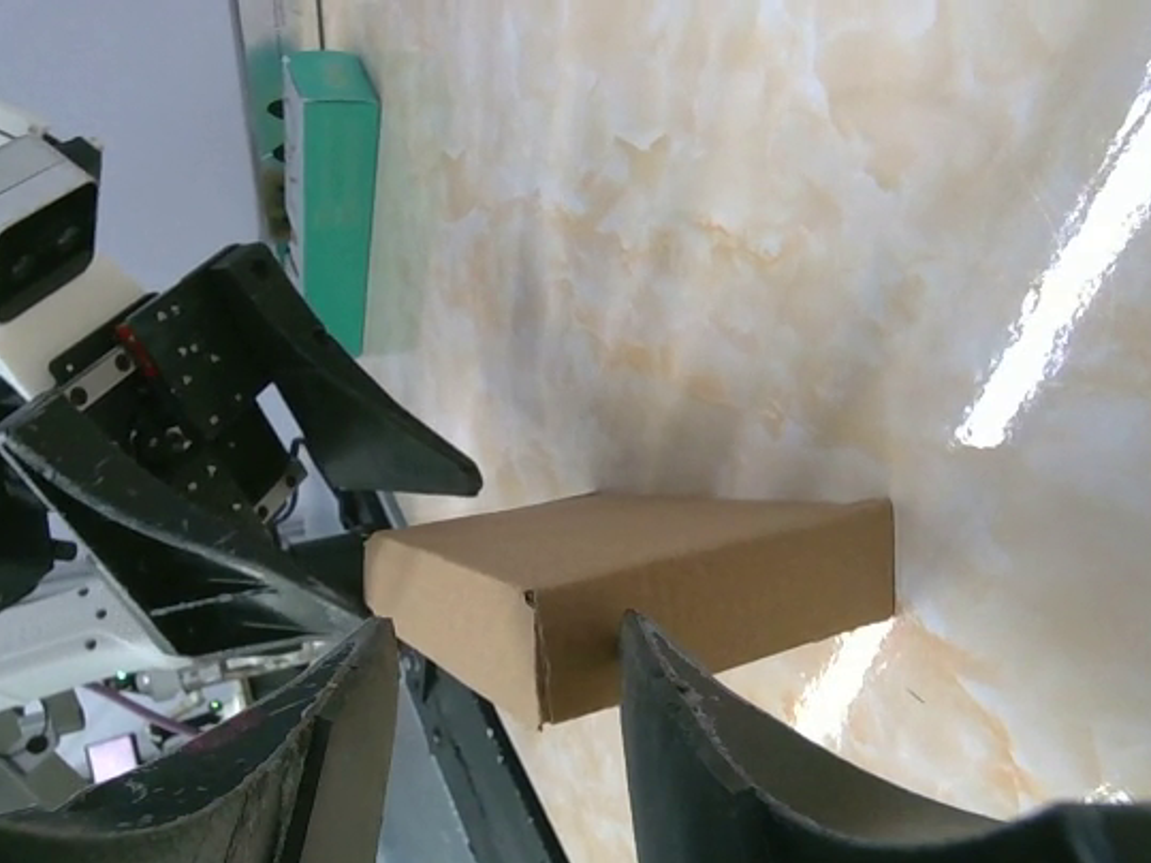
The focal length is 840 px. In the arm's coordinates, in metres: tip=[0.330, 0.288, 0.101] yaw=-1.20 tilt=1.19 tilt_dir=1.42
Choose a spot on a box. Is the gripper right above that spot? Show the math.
Box: at (517, 597)
Where the gripper would land: (559, 621)
Gap right in the image ≈ -0.006 m
Gap up in the image ≈ 0.003 m
Image right, in the arm's axes = (cos(yaw), sin(yaw)) = (cos(-1.20), sin(-1.20)) = (0.362, -0.932)
Image up, in the arm's axes = (-sin(yaw), cos(yaw)) = (0.932, 0.362)
Move = gap right × image right + gap up × image up = -0.006 × (0.362, -0.932) + 0.003 × (0.932, 0.362) = (0.001, 0.007) m
New position = tip + move = (0.330, 0.288) + (0.001, 0.007) = (0.331, 0.295) m
Length of the move = √(0.001² + 0.007²) = 0.007 m
Lined up (within 0.02 m)? 0.007 < 0.02, so yes
